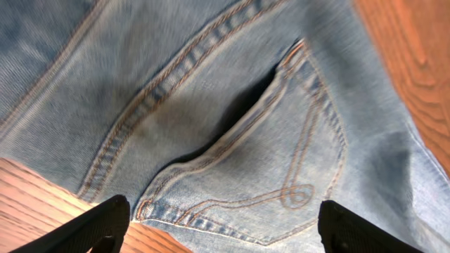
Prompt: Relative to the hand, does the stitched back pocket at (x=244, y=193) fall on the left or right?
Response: Right

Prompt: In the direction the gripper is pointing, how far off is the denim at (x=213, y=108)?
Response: 4.0 in

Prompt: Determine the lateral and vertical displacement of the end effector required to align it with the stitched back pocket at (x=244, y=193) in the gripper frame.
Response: Right 0.7 in, then down 2.9 in

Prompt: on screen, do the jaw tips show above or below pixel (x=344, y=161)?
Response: Below

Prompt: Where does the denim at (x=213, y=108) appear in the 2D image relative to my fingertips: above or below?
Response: Above

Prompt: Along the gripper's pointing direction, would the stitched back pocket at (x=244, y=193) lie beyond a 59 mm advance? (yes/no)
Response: Yes

